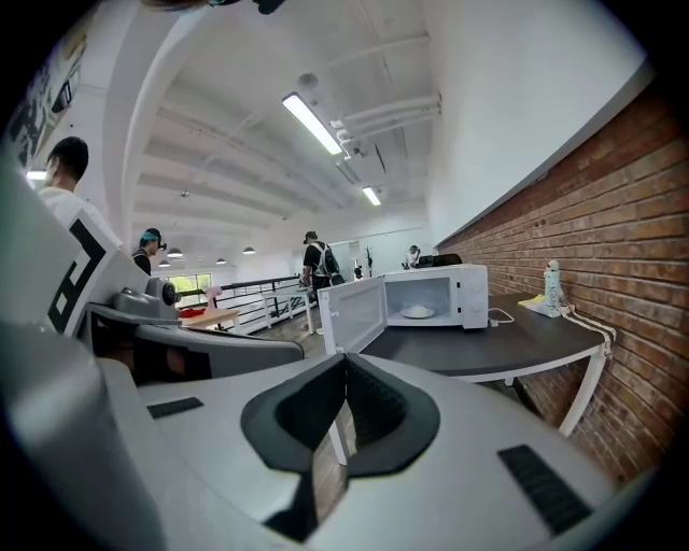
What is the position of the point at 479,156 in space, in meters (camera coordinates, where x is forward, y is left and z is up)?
(0.912, -1.054, 0.935)

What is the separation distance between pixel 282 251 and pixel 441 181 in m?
5.091

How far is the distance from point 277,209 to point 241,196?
1.305m

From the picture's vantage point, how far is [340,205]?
5336mm

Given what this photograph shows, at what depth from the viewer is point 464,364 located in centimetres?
36.9

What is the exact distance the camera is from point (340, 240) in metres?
5.576

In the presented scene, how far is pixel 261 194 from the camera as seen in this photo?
13.023ft

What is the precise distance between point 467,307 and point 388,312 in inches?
13.68

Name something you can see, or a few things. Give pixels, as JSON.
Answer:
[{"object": "bottle", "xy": [551, 281]}]

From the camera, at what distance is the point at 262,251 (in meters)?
5.518

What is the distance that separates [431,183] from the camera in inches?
122.21

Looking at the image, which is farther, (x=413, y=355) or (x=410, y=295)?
(x=410, y=295)

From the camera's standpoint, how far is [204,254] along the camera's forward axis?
4620 mm

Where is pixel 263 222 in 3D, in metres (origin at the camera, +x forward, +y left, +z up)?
(5.463, 3.087, 1.900)

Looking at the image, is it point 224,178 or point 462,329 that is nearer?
point 462,329

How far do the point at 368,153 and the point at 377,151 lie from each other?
15.8 centimetres

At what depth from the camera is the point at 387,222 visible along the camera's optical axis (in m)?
4.987

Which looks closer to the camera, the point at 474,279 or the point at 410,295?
the point at 474,279
